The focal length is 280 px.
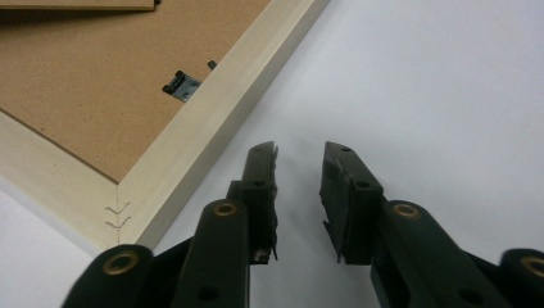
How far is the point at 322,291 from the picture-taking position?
4.57 inches

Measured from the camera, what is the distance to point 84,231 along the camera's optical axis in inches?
4.41

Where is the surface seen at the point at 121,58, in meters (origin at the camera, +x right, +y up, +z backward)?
(-0.084, 0.053, -0.154)

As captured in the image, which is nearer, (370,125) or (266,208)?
(266,208)

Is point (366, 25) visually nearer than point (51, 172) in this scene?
No

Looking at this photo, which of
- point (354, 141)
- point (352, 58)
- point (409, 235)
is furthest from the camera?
point (352, 58)

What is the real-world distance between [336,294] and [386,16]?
0.555ft

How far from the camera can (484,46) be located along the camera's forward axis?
0.167 metres

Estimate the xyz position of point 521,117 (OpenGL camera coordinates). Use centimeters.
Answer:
(13.3, 1.9, -14.7)

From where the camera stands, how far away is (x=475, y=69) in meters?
0.161

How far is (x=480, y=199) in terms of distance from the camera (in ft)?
0.426

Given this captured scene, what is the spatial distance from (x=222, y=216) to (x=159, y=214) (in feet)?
0.199

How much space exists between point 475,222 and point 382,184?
43 mm

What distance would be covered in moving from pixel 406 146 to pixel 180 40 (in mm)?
136

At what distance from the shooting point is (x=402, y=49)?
0.554 feet

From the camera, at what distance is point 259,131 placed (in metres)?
0.149

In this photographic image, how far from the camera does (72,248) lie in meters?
0.127
